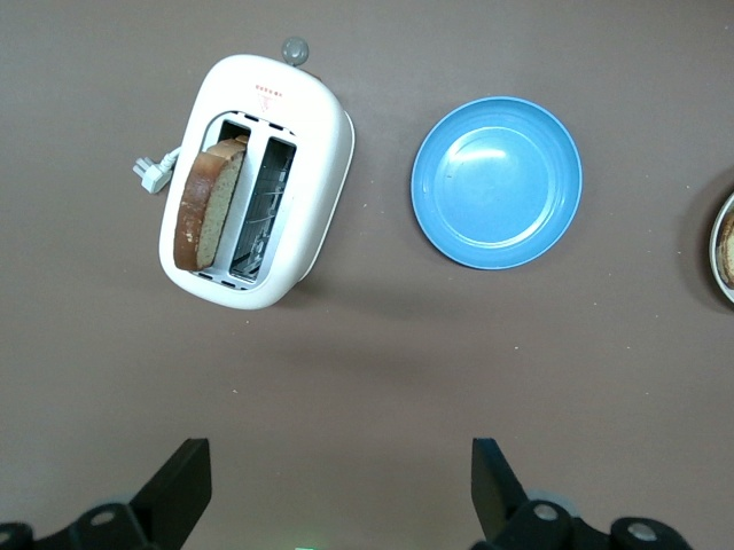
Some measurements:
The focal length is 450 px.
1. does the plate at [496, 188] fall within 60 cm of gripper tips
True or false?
true
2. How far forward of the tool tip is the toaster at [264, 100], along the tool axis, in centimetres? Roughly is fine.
22 cm
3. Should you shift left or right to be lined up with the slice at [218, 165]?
left
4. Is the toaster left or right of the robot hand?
left
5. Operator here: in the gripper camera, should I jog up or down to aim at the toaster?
up
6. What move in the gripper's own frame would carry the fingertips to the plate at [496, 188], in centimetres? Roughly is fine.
16 cm right, 14 cm up, 38 cm forward
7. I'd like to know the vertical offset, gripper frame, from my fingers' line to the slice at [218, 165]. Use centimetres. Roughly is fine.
13 cm up
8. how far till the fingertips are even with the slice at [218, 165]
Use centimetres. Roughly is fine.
18 cm
